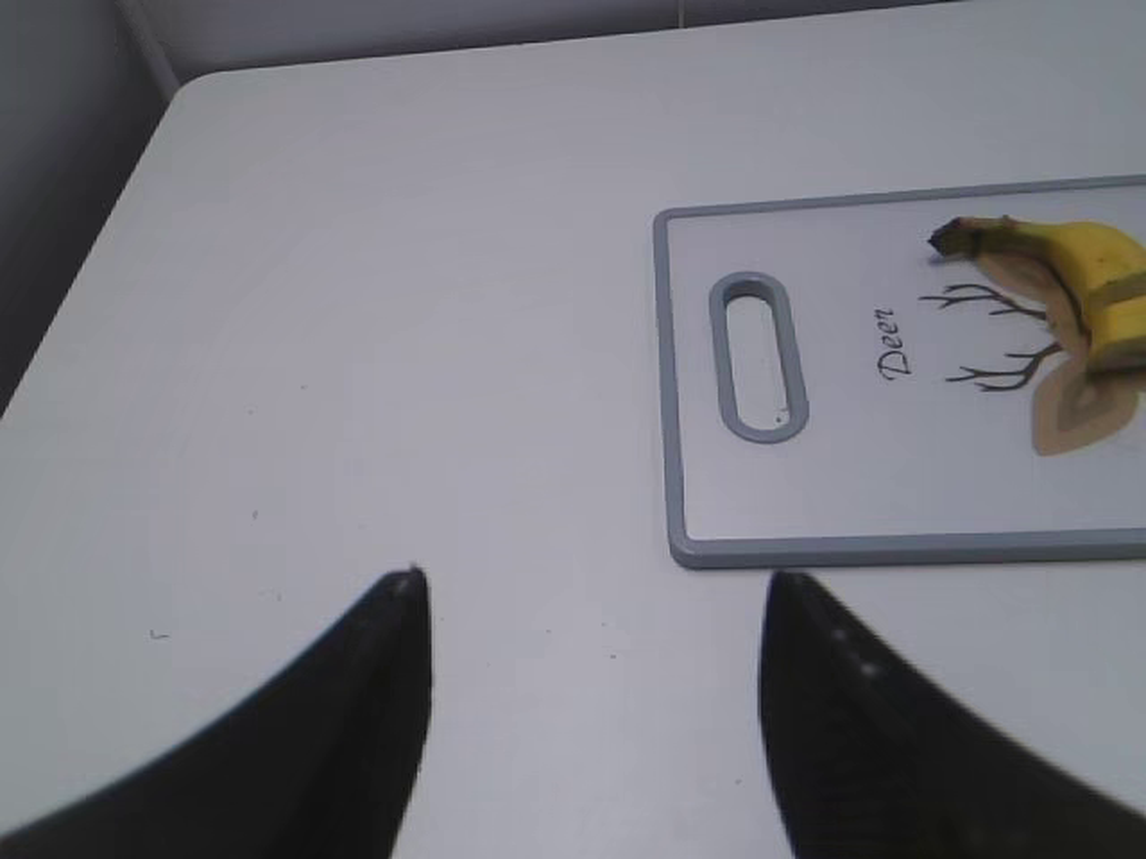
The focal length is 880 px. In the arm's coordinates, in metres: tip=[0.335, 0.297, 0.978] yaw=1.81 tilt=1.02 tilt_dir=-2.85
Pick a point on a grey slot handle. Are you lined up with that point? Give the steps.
Grey slot handle: pixel (745, 285)
Where the gripper would land, going straight down: below the picture
Error right in the picture ≈ 0.066 m
Error up in the picture ≈ 0.288 m
Picture right, in the arm's axes = (cos(yaw), sin(yaw)) = (cos(1.81), sin(1.81)) = (-0.237, 0.972)
Picture up, in the arm's axes = (-sin(yaw), cos(yaw)) = (-0.972, -0.237)
Move = error right · picture right + error up · picture up = 0.066 · (-0.237, 0.972) + 0.288 · (-0.972, -0.237) = (-0.296, -0.004) m
Goal = tip + move = (0.335, 0.297) + (-0.296, -0.004) = (0.039, 0.293) m
Length of the move = √((-0.296)² + (-0.004)²) = 0.296 m
Lined up (within 0.02 m)? 0.296 ≥ 0.02, so no
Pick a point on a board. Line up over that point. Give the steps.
Board: pixel (885, 448)
Where the gripper would land, going straight down: below the picture
Error right in the picture ≈ 0.115 m
Error up in the picture ≈ 0.176 m
Picture right, in the arm's axes = (cos(yaw), sin(yaw)) = (cos(1.81), sin(1.81)) = (-0.237, 0.972)
Picture up, in the arm's axes = (-sin(yaw), cos(yaw)) = (-0.972, -0.237)
Move = error right · picture right + error up · picture up = 0.115 · (-0.237, 0.972) + 0.176 · (-0.972, -0.237) = (-0.198, 0.070) m
Goal = tip + move = (0.335, 0.297) + (-0.198, 0.070) = (0.137, 0.367) m
Length of the move = √((-0.198)² + 0.070²) = 0.210 m
Lined up before moving (within 0.02 m)? 0.210 ≥ 0.02, so no
